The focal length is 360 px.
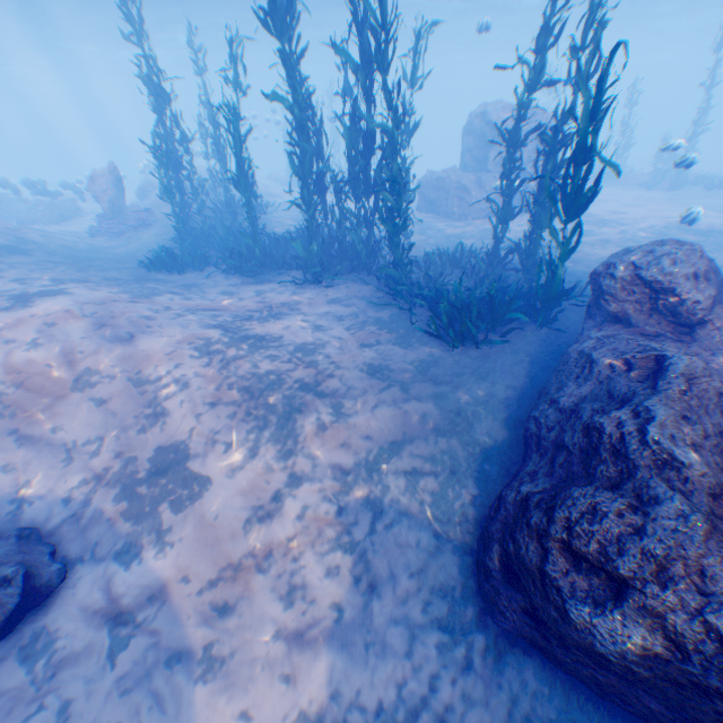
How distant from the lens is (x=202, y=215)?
13422 millimetres

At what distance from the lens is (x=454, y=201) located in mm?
17109

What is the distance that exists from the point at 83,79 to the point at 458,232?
70.5 m

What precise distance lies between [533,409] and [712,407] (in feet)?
6.33

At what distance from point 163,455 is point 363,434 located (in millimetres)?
2924

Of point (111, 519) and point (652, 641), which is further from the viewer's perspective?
point (111, 519)

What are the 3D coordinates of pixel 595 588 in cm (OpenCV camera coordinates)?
(203, 196, 313)

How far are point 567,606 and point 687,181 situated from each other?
30377 mm

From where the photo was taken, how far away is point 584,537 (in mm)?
3246

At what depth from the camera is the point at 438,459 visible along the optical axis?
5.24 metres

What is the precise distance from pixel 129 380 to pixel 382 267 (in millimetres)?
5680

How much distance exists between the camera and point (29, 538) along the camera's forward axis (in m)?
4.56

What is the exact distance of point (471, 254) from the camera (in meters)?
10.4

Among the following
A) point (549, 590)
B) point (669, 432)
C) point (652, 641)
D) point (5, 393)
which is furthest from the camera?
point (5, 393)

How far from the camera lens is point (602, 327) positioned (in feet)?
19.7

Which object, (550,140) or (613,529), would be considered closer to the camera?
(613,529)

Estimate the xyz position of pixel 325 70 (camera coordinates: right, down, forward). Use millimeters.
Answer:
(-5525, -45163, 56125)

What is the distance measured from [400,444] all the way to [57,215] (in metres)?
24.6

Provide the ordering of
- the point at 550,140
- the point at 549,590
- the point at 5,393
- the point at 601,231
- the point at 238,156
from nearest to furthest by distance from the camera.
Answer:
1. the point at 549,590
2. the point at 5,393
3. the point at 550,140
4. the point at 238,156
5. the point at 601,231

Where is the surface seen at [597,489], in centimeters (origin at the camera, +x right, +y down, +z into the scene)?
(226, 123, 347)

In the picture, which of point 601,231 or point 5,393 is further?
point 601,231

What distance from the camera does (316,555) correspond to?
4426mm

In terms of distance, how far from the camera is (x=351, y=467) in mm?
5125
